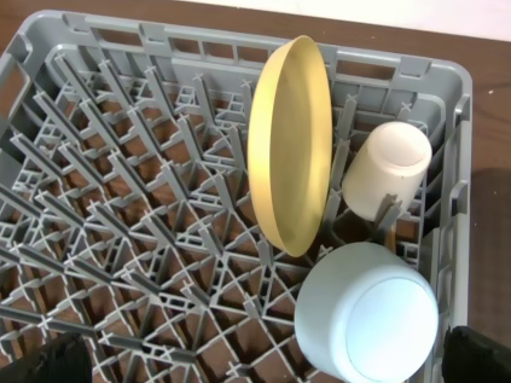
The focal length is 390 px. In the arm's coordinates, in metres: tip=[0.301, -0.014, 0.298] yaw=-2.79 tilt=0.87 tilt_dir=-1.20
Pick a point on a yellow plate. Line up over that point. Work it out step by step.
Yellow plate: pixel (289, 128)
Where the gripper would land: (265, 376)
Offset right in the picture ≈ 0.022 m
Offset up in the picture ≈ 0.214 m
Picture right, in the arm's axes = (cos(yaw), sin(yaw)) = (cos(-2.79), sin(-2.79)) = (-0.939, -0.344)
Picture up, in the arm's axes = (-sin(yaw), cos(yaw)) = (0.344, -0.939)
Move = offset right × picture right + offset up × picture up = 0.022 × (-0.939, -0.344) + 0.214 × (0.344, -0.939) = (0.053, -0.209) m
Goal = tip + move = (0.301, -0.014) + (0.053, -0.209) = (0.354, -0.223) m
Length of the move = √(0.053² + (-0.209)²) = 0.216 m
Already lined up (within 0.02 m)? 0.216 ≥ 0.02, so no
